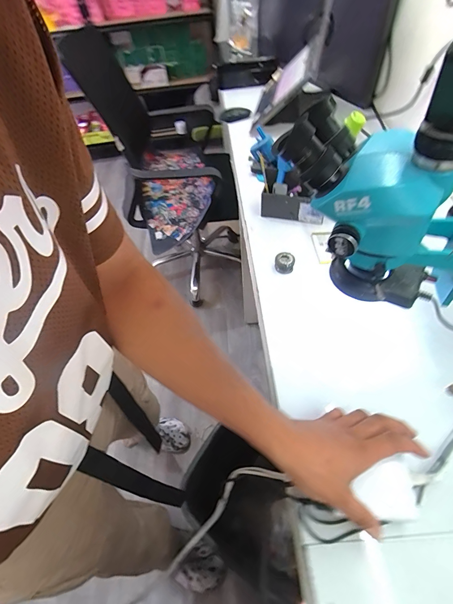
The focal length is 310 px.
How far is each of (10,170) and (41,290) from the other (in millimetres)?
69

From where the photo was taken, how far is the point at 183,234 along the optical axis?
1116mm

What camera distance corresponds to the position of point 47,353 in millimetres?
212

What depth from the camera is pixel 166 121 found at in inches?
83.38

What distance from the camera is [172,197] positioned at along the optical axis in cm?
120.3

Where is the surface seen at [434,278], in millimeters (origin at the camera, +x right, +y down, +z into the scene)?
(278, -31, 411)

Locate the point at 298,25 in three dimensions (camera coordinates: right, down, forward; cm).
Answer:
(21.2, -81.6, 91.0)

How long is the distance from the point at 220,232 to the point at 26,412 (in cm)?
163.2

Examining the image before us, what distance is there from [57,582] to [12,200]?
53.8 centimetres

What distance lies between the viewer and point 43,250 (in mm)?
190

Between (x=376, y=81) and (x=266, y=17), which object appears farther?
(x=266, y=17)

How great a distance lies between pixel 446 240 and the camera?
39.8cm

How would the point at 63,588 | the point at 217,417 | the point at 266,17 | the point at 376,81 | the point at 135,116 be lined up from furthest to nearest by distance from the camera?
the point at 135,116 > the point at 266,17 > the point at 376,81 > the point at 63,588 > the point at 217,417

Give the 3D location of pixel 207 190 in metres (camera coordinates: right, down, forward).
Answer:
(-0.075, -0.441, 1.217)

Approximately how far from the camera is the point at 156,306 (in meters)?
0.303

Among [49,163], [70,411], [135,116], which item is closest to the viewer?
[49,163]

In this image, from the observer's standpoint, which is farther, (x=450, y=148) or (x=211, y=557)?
(x=211, y=557)

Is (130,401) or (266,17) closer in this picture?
(130,401)

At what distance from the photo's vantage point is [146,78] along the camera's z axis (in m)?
1.885

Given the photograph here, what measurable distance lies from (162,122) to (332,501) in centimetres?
239.2

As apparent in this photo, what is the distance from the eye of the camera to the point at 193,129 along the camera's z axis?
5.164 feet

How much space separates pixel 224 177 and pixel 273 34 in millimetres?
542

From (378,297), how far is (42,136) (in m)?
0.390
